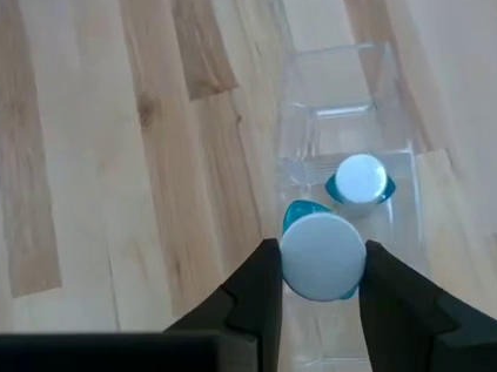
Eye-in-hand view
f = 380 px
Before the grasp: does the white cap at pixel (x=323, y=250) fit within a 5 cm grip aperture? Yes
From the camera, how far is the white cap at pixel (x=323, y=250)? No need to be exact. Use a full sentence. The camera is separated from the white cap at pixel (x=323, y=250) by 10 cm.
